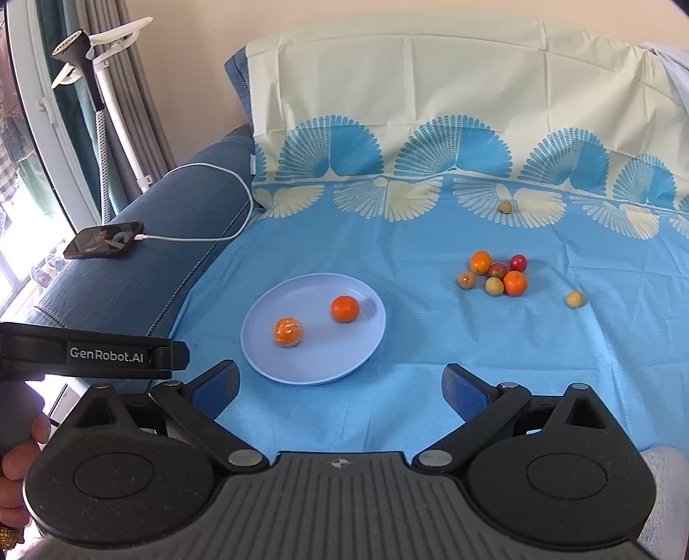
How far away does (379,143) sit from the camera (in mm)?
669

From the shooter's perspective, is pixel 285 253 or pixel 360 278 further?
pixel 285 253

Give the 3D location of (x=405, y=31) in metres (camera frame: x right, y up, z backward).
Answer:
(0.136, 0.552, -0.521)

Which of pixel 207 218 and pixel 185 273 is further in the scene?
pixel 207 218

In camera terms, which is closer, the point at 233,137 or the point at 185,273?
the point at 185,273

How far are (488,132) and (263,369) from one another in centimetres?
64.2

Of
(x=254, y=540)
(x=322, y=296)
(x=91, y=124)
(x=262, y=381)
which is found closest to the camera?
(x=254, y=540)

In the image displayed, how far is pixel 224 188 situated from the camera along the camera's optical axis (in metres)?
0.619

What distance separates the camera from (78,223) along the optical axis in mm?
881

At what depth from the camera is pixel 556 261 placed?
18.13 inches

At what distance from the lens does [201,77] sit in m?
0.795

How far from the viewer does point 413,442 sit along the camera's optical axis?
0.303m

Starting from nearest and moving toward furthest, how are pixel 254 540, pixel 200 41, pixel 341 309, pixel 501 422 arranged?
pixel 254 540, pixel 501 422, pixel 341 309, pixel 200 41

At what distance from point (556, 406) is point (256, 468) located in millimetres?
77

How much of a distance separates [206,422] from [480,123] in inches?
28.88

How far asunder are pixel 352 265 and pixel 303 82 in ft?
1.486

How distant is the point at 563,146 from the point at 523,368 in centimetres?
50.5

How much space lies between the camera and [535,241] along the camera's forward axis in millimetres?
507

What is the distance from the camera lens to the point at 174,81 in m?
0.809

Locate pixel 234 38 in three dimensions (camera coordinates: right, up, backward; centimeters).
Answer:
(-31.1, 72.8, -68.9)

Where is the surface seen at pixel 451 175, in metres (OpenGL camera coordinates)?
(0.232, 0.241, -0.626)

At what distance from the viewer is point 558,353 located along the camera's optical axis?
0.344 m

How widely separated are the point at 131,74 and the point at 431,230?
1063mm
